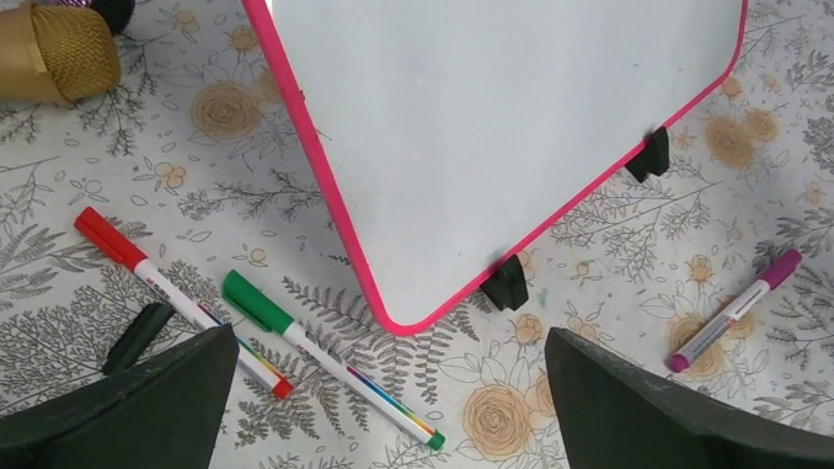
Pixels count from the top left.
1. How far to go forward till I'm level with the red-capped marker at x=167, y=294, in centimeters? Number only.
7.9
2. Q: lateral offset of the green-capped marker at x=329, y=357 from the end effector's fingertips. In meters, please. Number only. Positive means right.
-0.032
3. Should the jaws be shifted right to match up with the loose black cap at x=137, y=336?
No.
